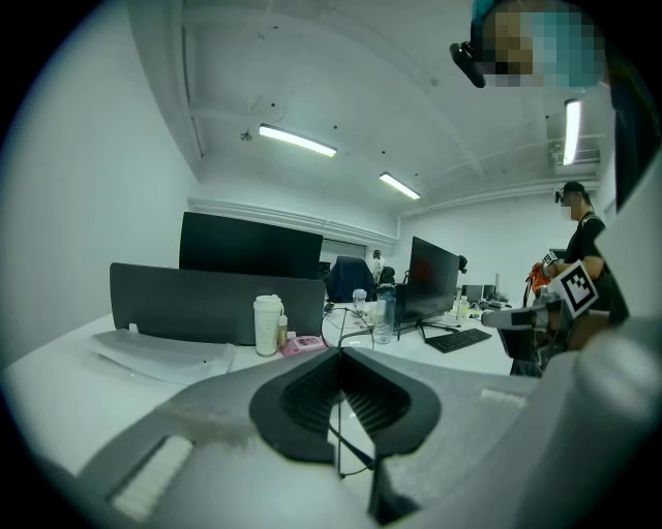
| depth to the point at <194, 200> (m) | 2.19 |
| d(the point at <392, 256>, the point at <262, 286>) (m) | 4.27 |
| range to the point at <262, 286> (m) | 0.50 |
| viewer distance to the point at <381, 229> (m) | 4.06 |
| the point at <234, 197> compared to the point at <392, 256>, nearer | point at <234, 197> |
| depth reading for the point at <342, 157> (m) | 2.75 |
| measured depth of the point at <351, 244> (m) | 4.22 |
